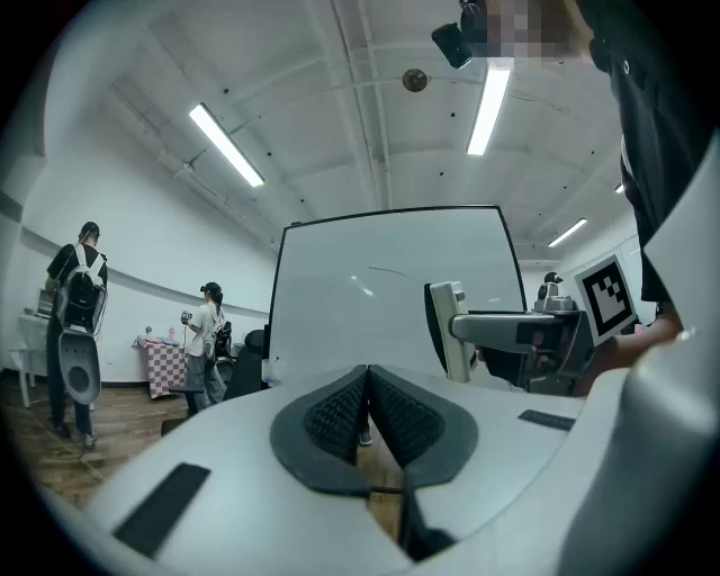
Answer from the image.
Measure how far the surface at <264, 249> and the surface at <465, 167> are from each other. Give it in feet.
Answer:
14.0
Tell me how far into the scene the surface at <264, 249> sits, measured from the camera. Give it in feet.
Answer:
11.7
Which of the two, the surface at <367, 241> or the surface at <225, 219>, is further from the camera?
Answer:
surface at <225, 219>
What distance is the surface at <248, 174> from the camera at, in feet?
Answer:
5.0
Compared with the surface at <496, 170>, is the surface at <267, 296> closer to the camera? True or false?
Answer:
False
Please compute the straight-line distance between the surface at <496, 170> and the surface at <225, 219>. Give it in feet.
Answer:
15.5
Find out if the surface at <465, 167> is farther than 4 feet from the camera
True or false?
Answer:
True
